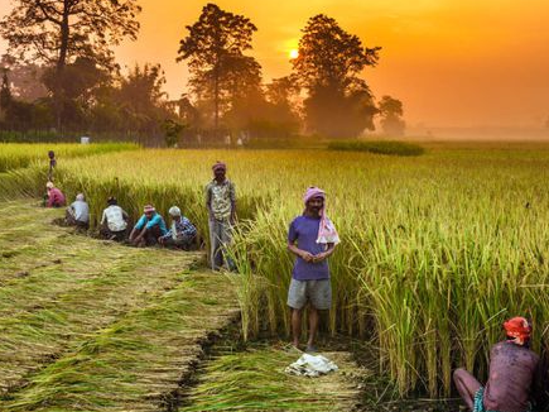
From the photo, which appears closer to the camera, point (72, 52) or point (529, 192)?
point (529, 192)

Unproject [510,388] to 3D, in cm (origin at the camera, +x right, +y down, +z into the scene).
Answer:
(160, 124, 380)

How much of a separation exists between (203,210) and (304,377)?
629 centimetres

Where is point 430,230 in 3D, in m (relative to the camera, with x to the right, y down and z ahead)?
(1.51, 0.24, 5.43)

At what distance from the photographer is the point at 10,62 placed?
47.3m

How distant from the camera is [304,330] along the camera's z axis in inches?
246

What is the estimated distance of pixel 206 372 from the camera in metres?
5.22

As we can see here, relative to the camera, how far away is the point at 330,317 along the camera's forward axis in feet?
20.5

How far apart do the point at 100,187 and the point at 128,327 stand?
26.0 feet

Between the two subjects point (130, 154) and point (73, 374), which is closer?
point (73, 374)

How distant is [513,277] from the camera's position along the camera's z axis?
4269 mm

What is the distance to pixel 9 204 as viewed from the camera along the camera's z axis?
54.7 ft

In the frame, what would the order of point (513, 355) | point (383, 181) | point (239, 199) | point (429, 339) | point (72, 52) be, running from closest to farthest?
point (513, 355) < point (429, 339) < point (239, 199) < point (383, 181) < point (72, 52)

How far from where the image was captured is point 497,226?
6.45 meters

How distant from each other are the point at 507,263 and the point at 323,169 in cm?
1361

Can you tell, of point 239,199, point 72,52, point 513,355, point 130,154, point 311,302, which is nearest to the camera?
point 513,355

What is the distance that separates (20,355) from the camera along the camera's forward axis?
17.9 ft

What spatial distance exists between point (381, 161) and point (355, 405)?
23888mm

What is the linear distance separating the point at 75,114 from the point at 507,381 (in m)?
48.2

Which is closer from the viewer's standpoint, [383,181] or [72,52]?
[383,181]

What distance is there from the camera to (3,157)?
1931 centimetres

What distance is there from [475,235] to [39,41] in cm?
4914

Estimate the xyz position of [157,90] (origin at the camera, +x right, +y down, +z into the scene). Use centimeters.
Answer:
(-1500, -1485, 7438)
